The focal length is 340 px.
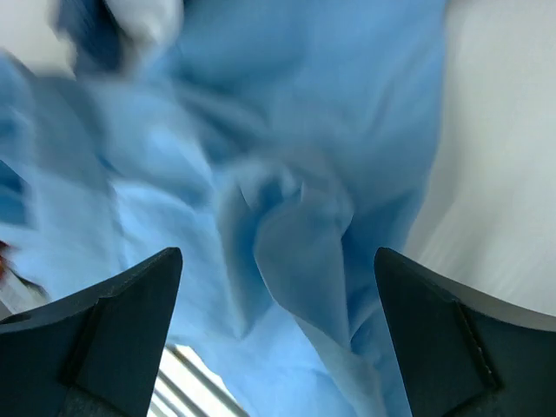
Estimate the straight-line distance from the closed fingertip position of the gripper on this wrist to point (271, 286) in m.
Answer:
0.01

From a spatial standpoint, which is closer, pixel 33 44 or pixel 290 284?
pixel 290 284

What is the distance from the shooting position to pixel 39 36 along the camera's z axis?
15.95 inches

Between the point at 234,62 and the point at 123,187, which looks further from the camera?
the point at 234,62

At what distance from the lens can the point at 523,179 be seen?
0.22 meters

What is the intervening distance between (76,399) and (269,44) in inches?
9.56

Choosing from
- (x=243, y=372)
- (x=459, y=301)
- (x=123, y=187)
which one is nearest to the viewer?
(x=459, y=301)

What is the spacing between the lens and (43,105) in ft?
0.74

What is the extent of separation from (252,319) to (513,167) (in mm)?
195

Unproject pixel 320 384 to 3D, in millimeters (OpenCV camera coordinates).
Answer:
(24, 105, 207)

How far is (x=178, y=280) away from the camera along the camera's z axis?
0.15 m

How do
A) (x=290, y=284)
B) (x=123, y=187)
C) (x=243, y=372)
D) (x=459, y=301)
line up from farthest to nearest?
1. (x=243, y=372)
2. (x=123, y=187)
3. (x=290, y=284)
4. (x=459, y=301)

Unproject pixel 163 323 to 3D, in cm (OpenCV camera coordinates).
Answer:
(-4.5, 4.2, 12.9)

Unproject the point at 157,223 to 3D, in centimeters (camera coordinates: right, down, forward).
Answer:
(-7.0, 0.6, 19.2)

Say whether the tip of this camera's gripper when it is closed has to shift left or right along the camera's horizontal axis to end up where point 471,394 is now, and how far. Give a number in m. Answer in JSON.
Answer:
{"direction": "right", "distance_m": 0.045}

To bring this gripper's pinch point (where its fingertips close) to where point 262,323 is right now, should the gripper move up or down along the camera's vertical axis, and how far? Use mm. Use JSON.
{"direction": "down", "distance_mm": 43}

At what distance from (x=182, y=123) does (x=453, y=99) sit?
0.18 m

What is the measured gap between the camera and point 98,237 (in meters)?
0.19

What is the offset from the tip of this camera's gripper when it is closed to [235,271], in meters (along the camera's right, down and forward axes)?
(-0.020, 0.008, 0.011)

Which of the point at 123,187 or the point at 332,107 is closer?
the point at 123,187

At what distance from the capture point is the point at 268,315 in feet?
0.61

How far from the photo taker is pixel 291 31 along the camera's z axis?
0.25 m

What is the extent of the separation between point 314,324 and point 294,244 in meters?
0.04

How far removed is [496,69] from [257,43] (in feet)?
0.55

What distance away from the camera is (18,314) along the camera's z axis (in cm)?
8.1

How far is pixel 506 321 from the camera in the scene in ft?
0.23

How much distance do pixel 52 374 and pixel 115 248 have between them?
5.50 inches
